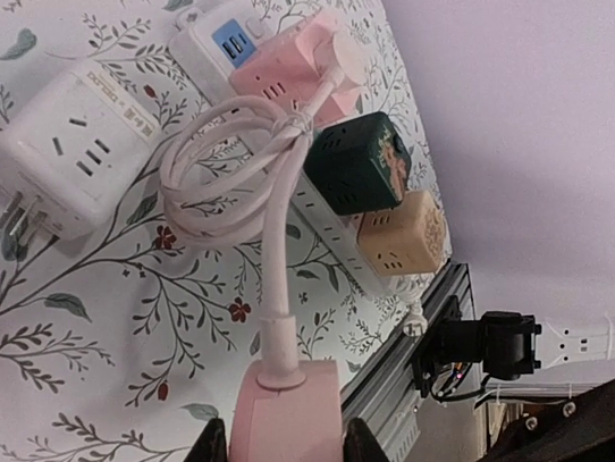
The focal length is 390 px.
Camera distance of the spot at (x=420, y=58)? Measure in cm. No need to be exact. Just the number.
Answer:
64
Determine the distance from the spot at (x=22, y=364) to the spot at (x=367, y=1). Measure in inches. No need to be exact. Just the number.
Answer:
24
